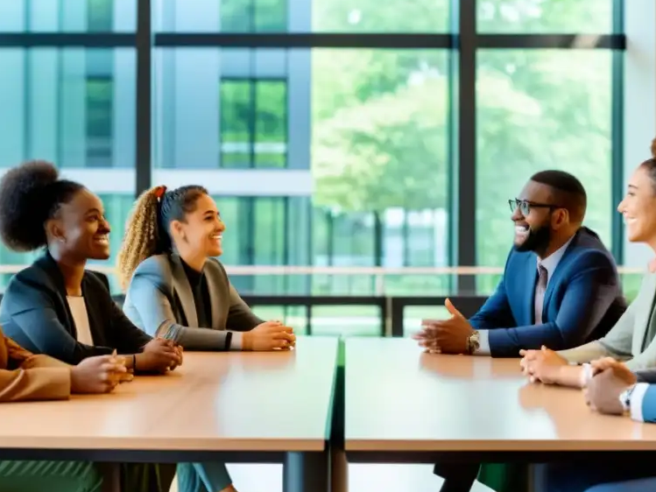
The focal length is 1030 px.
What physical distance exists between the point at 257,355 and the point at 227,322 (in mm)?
512

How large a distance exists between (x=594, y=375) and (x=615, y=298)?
3.66 feet

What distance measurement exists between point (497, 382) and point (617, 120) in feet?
17.6

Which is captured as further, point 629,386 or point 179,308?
point 179,308

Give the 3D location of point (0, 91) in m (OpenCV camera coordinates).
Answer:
(-2.29, -1.08, 7.29)

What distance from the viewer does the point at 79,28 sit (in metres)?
7.26

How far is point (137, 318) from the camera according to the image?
3358 millimetres

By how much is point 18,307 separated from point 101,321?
0.35m

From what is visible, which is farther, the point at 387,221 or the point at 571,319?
the point at 387,221

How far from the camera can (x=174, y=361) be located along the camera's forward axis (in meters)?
2.72

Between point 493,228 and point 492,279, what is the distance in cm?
36

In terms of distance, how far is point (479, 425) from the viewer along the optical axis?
194cm

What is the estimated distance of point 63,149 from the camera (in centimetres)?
732

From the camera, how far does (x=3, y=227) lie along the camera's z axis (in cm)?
291

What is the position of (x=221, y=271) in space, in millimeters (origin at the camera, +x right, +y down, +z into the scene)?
(-378, 91, 3667)

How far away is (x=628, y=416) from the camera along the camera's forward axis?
2028mm

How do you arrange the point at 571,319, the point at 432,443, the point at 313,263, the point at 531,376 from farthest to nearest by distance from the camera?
1. the point at 313,263
2. the point at 571,319
3. the point at 531,376
4. the point at 432,443

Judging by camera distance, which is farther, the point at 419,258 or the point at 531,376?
the point at 419,258

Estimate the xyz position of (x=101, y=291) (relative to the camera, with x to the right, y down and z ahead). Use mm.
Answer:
(-663, 134, 3036)

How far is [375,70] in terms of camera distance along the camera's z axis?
24.1ft

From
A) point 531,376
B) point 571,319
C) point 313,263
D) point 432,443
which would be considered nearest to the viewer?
point 432,443

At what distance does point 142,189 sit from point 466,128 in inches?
90.7

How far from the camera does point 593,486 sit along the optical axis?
82.2 inches
